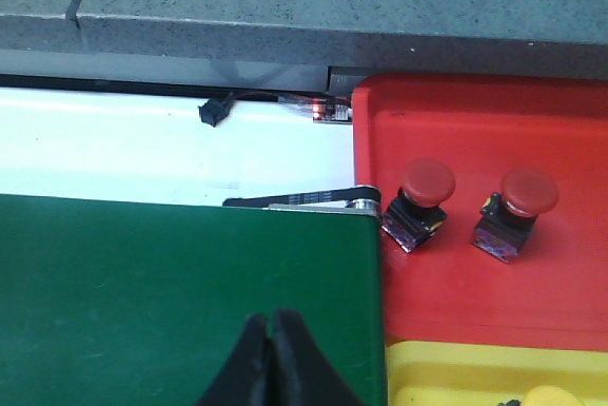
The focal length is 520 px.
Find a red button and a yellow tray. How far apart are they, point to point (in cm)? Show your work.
Red button: at (429, 181), depth ≈ 36.5 cm
Yellow tray: at (447, 387), depth ≈ 36.1 cm
Offset across the image ≈ 14.3 cm
Depth offset = 36.5 − 36.1 = 0.4 cm
Distance = √(offset across the image² + depth offset²) = √(14.3² + 0.4²) = 14.3 cm
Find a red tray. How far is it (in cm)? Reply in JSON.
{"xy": [487, 126], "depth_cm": 49.1}
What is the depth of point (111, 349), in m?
0.312
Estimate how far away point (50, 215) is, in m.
0.363
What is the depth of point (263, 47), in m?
0.449
